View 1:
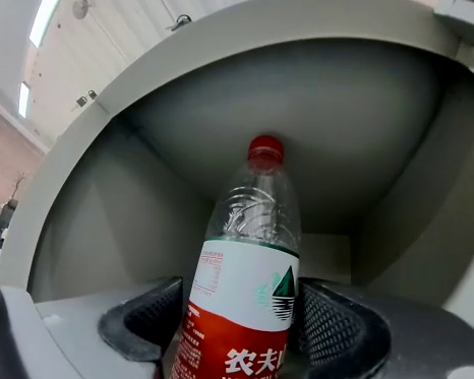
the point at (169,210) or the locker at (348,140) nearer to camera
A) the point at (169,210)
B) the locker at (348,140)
B)
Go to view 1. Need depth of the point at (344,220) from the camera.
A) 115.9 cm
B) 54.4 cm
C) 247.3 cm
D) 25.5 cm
D)
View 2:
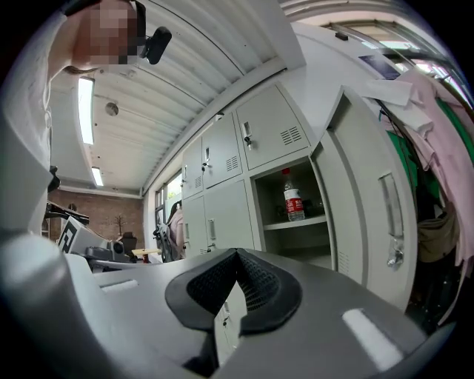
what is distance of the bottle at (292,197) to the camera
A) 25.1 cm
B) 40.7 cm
B)
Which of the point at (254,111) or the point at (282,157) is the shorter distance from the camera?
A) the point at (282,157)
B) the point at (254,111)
A)
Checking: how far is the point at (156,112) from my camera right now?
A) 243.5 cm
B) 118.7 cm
B)
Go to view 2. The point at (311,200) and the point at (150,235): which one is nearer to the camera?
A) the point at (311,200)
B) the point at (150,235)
A)
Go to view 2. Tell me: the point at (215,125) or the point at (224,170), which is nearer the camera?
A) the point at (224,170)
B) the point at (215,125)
A)
